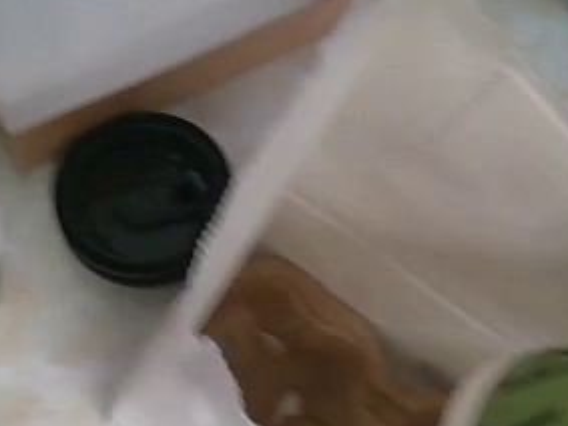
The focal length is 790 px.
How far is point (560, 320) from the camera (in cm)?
29.4
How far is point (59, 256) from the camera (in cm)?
41.2
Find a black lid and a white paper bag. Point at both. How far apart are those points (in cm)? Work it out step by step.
Black lid: at (141, 179), depth ≈ 40.8 cm
White paper bag: at (508, 214), depth ≈ 26.2 cm
Gap across the image ≈ 15.1 cm
Depth gap = 40.8 − 26.2 = 14.6 cm
Total distance = √(gap across the image² + depth gap²) = √(15.1² + 14.6²) = 21.0 cm
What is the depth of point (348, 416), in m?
0.399
